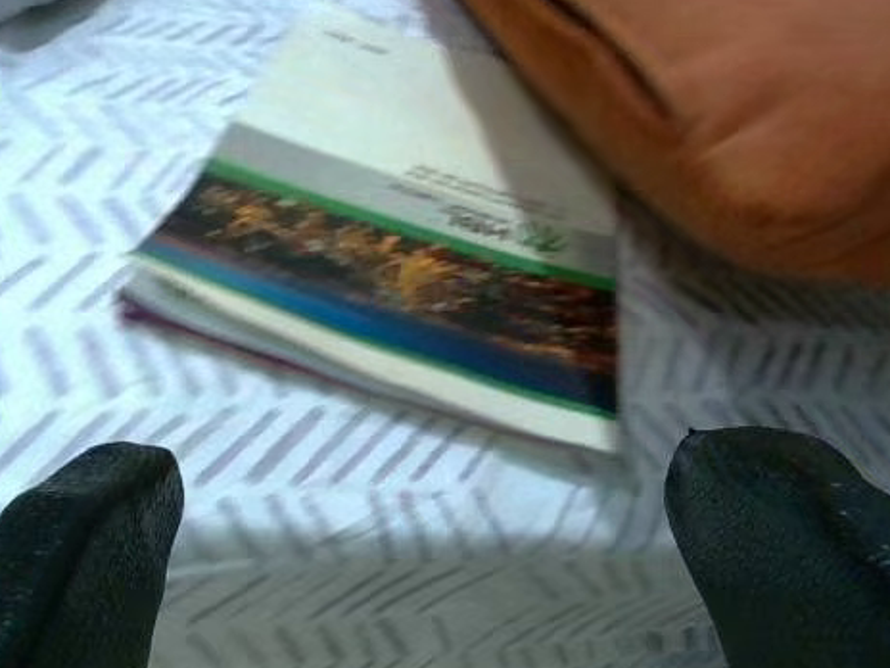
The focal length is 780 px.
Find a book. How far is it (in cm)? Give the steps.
Pixel: (398, 262)
Edge pixels: (211, 151), (614, 281)
Size in pixels = √((614 - 211)² + (281 - 151)²) = 423 px
Real size ≈ 19.7 cm
Depth = focal length · real size / size in pixels = 780 · 19.7 / 423 = 36.3 cm
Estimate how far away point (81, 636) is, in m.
0.068
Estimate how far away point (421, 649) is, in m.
0.339
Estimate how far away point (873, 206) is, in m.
0.230
